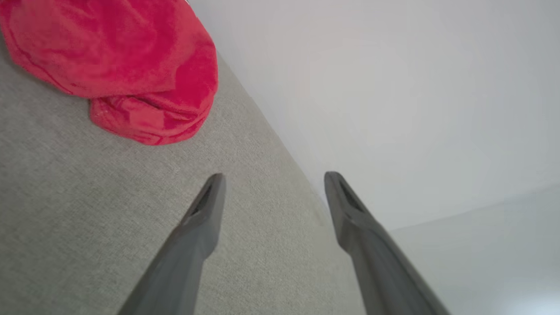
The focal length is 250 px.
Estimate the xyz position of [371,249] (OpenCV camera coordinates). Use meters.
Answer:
(0.025, 0.025, 0.070)

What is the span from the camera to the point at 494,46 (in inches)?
18.53

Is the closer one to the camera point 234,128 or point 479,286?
point 234,128

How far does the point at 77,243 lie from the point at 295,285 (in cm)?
22.9

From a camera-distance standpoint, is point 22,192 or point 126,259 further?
point 126,259

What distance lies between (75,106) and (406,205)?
828 millimetres

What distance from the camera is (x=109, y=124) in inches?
6.74

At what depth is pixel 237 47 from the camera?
0.535 m

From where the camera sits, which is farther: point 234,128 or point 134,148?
point 234,128

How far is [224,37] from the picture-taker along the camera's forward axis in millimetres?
525

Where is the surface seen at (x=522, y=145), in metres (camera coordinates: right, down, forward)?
(0.607, -0.029, 0.608)

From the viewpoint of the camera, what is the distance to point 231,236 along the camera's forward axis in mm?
238

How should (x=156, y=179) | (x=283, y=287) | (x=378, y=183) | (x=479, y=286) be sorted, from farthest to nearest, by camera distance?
(x=479, y=286), (x=378, y=183), (x=283, y=287), (x=156, y=179)

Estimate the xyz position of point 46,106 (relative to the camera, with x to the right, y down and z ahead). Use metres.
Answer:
(-0.148, -0.032, 0.149)

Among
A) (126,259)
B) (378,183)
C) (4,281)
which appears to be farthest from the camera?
(378,183)

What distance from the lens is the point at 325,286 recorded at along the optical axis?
359 millimetres

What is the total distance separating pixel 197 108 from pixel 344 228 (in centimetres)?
17.9

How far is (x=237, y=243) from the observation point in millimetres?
242

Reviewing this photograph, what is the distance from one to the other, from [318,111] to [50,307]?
0.564m

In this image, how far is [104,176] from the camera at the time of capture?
16.5 cm

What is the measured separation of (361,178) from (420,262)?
0.473 metres

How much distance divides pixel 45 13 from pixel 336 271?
1.453ft

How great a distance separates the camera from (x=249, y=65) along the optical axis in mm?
557
